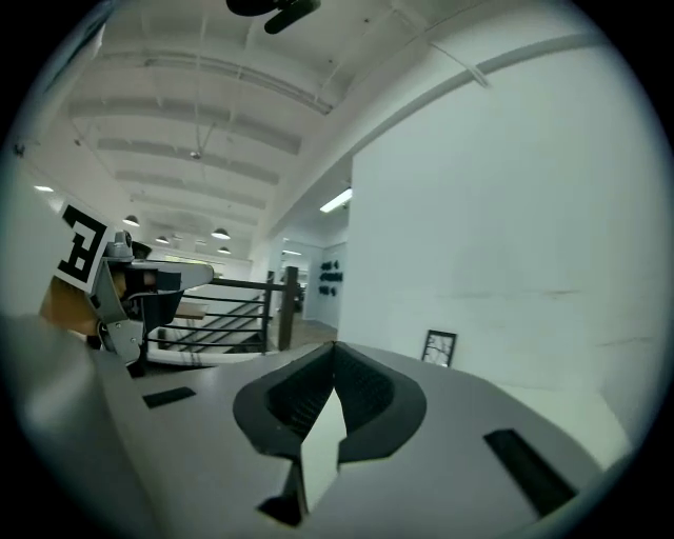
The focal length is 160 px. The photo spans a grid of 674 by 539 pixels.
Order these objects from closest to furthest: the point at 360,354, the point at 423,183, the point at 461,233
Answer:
the point at 360,354 < the point at 461,233 < the point at 423,183

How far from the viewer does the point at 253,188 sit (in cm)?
358.2

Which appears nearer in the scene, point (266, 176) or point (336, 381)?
point (336, 381)

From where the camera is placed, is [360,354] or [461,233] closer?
[360,354]

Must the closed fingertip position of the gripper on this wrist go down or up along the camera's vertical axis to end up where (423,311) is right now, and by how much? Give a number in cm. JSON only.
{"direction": "down", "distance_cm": 13.5}

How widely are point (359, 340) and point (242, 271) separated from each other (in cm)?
508.4

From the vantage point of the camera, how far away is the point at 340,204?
344.7 cm

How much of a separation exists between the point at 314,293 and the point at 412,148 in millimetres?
4248

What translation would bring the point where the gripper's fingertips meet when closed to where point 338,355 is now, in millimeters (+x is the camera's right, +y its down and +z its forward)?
(8, 10, -6)

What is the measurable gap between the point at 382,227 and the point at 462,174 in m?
0.458

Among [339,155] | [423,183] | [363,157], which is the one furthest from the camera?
[339,155]

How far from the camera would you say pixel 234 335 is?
2.240m

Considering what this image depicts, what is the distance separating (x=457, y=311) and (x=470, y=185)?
0.481m

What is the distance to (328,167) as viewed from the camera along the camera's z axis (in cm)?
140.6

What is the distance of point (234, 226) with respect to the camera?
4.606m

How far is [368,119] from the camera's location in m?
1.001

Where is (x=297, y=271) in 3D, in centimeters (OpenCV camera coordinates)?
(-50.1, 9.6, 201.7)

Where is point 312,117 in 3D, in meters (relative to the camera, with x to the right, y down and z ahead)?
(-0.369, -2.237, 1.918)

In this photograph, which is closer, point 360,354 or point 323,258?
point 360,354

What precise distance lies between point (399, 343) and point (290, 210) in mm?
2221

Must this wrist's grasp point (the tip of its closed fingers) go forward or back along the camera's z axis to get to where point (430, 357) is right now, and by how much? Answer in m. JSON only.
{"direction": "forward", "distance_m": 0.371}

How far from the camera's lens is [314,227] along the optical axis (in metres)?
4.638

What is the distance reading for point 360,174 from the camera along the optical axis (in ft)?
3.512

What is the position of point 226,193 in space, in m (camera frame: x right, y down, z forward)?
(-2.895, -1.866, 3.541)

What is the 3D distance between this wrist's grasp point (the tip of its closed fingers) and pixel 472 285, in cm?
58.0

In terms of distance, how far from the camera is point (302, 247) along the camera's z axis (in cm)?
451.8
